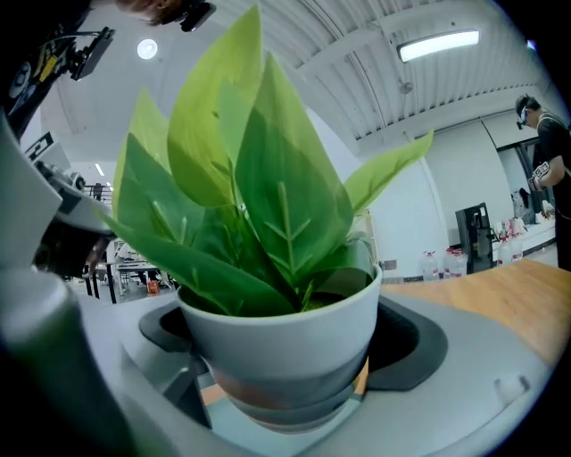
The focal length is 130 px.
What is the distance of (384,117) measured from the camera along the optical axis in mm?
1697

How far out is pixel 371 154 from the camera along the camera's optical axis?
226.9 centimetres

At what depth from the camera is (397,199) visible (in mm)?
2002

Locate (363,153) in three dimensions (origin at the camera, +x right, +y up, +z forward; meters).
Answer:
(1.633, 1.511, 2.379)

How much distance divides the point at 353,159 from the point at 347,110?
1.099 meters

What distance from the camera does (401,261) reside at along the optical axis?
6.355ft

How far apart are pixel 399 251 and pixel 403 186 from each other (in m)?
1.162

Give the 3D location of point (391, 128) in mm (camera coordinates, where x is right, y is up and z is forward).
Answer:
(2106, 1955, 1899)

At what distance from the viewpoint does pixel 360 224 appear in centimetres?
241.8

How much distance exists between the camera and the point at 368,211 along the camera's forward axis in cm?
233.7

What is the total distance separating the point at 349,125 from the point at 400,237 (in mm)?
2227

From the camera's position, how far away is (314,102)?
1.302 m

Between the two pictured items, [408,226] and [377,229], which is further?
[377,229]

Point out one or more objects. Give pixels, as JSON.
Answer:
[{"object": "potted flower", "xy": [288, 343]}]

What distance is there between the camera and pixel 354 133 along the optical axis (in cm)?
217.7

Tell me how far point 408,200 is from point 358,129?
5.279 ft
